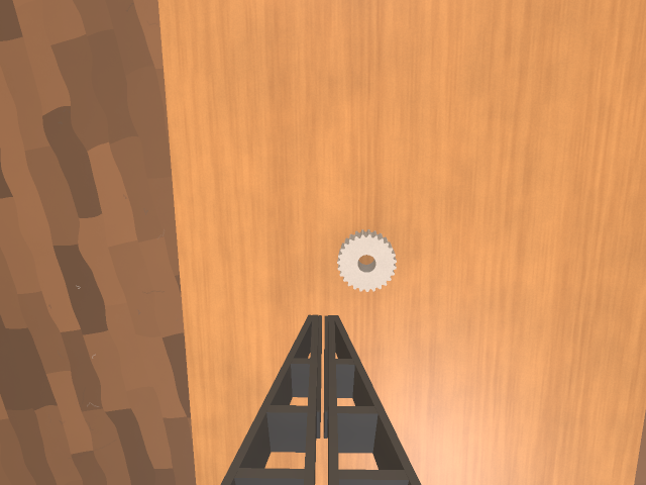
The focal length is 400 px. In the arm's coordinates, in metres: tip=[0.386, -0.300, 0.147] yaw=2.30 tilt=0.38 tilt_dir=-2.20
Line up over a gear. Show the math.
Gear: pixel (368, 271)
Going straight down, the gripper lands at: (336, 268)
Gap right in the picture: about 0.018 m
Gap up in the picture: about 0.002 m
Picture right, in the arm's axes = (cos(yaw), sin(yaw)) = (cos(2.30), sin(2.30)) = (-0.666, 0.746)
Picture up, in the arm's axes = (-sin(yaw), cos(yaw)) = (-0.746, -0.666)
Move = gap right * picture right + gap up * picture up = 0.018 * (-0.666, 0.746) + 0.002 * (-0.746, -0.666) = (-0.013, 0.012) m
Target = tip + move = (0.386, -0.300) + (-0.013, 0.012) = (0.373, -0.288) m
Length of the move = sqrt((-0.013)^2 + 0.012^2) = 0.018 m
Lined up already (within 0.02 m)? 0.018 < 0.02, so yes
